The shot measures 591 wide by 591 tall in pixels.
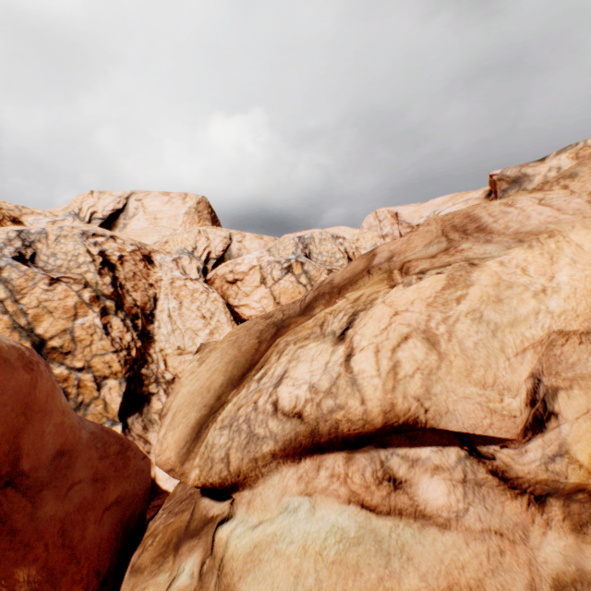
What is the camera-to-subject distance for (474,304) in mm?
4500

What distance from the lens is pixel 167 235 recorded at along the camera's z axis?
1538 inches

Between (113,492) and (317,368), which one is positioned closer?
(317,368)

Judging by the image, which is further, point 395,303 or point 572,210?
point 572,210

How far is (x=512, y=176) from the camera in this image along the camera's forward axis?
32938mm

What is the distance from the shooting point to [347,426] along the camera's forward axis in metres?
4.43

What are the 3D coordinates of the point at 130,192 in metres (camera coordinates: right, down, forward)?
(-37.34, -23.32, 66.94)

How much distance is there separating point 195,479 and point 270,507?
1.51 m

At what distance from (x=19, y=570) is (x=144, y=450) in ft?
69.3

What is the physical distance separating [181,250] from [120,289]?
1147 centimetres

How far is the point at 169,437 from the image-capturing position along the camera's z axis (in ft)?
20.6

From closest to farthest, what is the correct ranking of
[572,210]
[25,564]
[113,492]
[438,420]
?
[438,420], [25,564], [572,210], [113,492]

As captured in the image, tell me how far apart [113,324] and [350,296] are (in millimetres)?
24101

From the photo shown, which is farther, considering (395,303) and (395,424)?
(395,303)

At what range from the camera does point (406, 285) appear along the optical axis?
21.7ft

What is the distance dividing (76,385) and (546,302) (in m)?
28.5

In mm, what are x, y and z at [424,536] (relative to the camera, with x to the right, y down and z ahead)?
(1790, 3355, 4105)

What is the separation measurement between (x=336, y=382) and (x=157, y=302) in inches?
1169

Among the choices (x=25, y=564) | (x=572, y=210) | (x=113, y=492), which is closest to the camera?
(x=25, y=564)

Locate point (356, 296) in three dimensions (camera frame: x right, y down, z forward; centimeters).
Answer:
(169, 4, 816)

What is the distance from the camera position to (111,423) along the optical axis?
916 inches

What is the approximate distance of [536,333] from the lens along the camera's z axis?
14.2ft

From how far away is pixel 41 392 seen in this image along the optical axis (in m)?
6.83
